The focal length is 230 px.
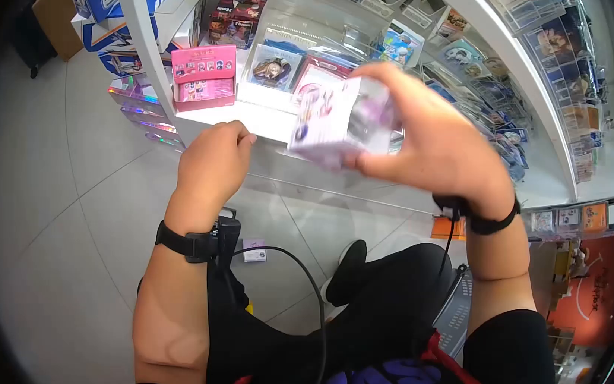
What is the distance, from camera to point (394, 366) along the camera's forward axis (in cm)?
23.7

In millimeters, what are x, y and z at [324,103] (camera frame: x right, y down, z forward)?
(18, -89, 219)

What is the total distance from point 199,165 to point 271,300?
27.23 inches

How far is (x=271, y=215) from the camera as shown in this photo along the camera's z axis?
0.860 meters

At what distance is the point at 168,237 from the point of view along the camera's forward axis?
0.224m

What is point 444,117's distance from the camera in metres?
0.159

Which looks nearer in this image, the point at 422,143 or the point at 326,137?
the point at 422,143

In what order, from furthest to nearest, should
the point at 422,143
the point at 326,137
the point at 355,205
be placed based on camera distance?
the point at 355,205
the point at 326,137
the point at 422,143

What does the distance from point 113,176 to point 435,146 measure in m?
1.001

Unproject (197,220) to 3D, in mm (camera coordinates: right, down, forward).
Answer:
(-123, 33, 235)

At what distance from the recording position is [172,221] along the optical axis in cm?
22.9

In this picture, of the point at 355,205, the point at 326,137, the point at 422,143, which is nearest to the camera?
the point at 422,143

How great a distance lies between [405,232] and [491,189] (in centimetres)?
98.9

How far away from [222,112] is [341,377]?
47.1cm

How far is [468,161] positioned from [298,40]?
0.356 metres

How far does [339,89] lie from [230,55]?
21.7cm

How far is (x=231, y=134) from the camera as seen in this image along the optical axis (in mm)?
277

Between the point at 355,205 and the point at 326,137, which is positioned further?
the point at 355,205

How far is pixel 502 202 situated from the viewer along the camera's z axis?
0.535 feet

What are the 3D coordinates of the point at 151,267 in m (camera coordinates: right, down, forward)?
(-0.188, 0.091, 0.218)

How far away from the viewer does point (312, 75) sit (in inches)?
15.46

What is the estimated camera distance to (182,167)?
0.260 meters
